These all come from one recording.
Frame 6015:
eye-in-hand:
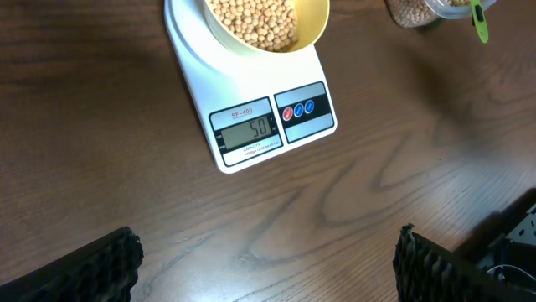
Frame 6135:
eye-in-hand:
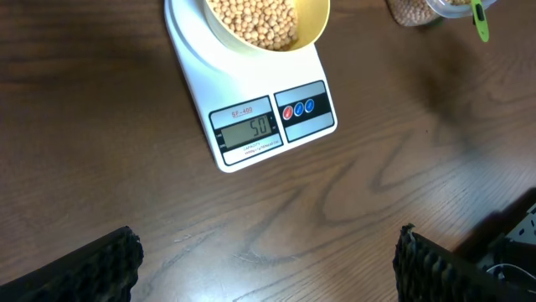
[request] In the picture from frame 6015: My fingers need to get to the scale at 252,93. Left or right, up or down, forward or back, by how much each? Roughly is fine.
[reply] Left by 19 mm, up by 1 mm, forward by 208 mm
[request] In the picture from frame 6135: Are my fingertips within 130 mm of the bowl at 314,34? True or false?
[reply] False
